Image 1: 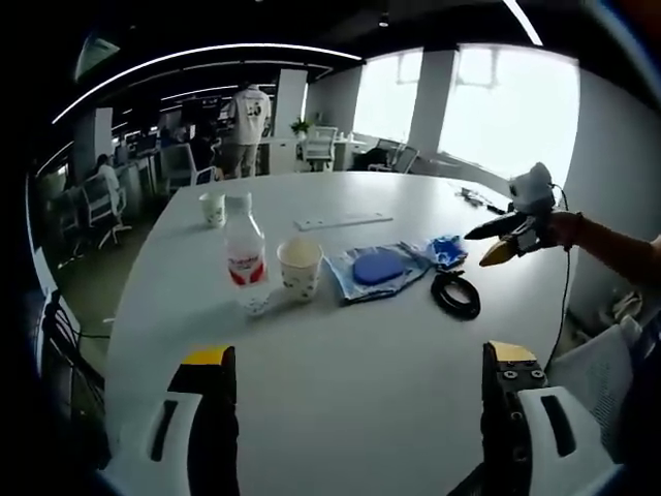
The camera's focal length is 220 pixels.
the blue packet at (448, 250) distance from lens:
50 cm
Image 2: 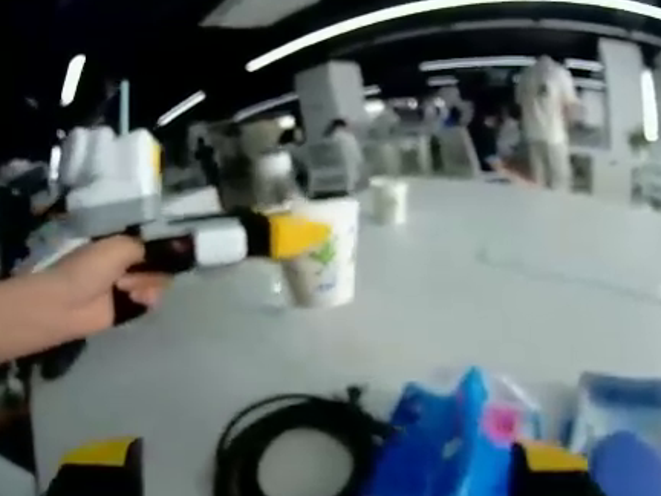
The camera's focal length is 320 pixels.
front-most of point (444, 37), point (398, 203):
point (398, 203)
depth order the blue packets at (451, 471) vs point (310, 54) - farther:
point (310, 54)
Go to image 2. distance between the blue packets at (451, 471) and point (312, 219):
19 cm
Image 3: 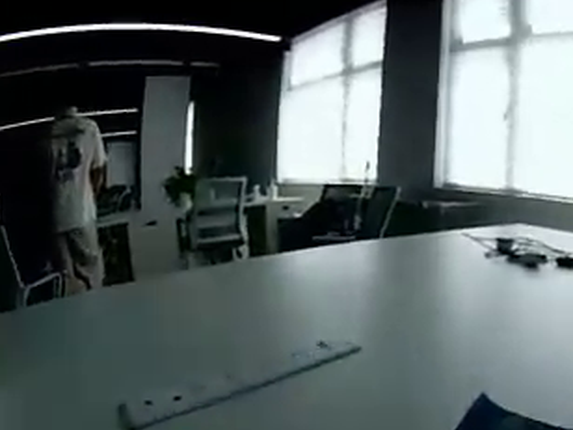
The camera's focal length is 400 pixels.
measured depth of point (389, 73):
320 cm
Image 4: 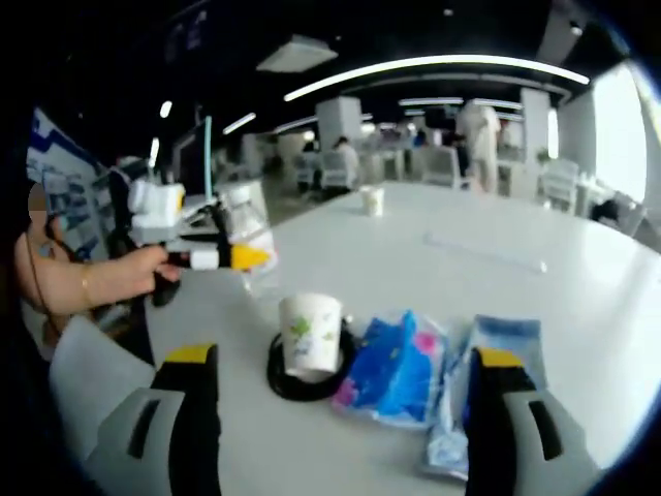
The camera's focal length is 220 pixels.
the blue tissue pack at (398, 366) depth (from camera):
19 cm
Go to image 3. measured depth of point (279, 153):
471 cm
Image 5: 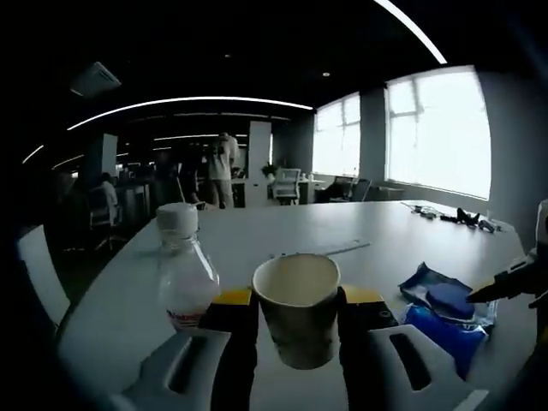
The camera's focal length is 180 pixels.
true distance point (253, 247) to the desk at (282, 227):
19 cm
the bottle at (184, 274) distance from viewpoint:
10 cm
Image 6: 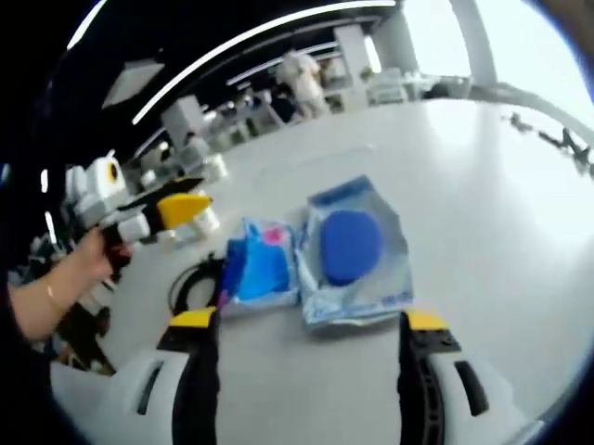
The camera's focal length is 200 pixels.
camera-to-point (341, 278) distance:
19 cm
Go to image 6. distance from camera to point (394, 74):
209 cm
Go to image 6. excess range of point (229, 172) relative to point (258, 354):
50 cm
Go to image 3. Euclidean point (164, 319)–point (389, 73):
311 cm
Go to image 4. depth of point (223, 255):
23 cm
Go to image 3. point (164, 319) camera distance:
62 cm
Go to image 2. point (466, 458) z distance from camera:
13 cm
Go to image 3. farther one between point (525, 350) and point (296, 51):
point (296, 51)
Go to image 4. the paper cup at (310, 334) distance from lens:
21 cm
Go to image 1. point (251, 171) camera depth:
239 cm
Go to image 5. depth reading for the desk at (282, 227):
64 cm
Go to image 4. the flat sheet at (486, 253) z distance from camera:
40 cm
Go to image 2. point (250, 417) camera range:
23 cm
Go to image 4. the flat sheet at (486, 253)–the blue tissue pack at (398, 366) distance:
35 cm
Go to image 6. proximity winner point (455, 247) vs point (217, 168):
point (455, 247)
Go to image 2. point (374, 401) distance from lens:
22 cm
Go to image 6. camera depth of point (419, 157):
34 cm
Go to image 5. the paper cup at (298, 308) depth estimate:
8 cm
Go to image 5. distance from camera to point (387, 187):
238 cm
